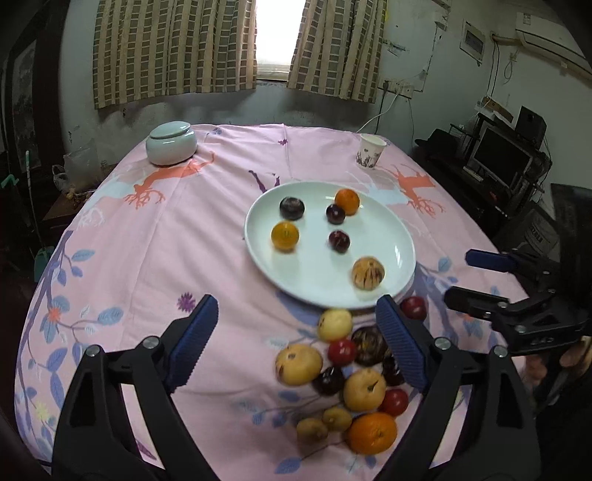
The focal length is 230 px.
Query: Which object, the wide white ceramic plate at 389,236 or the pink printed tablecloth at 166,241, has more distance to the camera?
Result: The wide white ceramic plate
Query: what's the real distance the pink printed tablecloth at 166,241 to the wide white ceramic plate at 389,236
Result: About 35.5 centimetres
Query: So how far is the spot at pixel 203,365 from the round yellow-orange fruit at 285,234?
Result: About 19.1 centimetres
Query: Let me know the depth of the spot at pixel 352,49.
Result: About 76.1 centimetres
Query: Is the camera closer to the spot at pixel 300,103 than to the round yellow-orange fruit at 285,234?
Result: Nope
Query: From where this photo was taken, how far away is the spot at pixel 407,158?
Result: About 65.9 centimetres
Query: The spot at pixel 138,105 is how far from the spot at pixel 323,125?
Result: About 106.2 centimetres
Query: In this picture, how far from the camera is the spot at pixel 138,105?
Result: About 87.0 centimetres
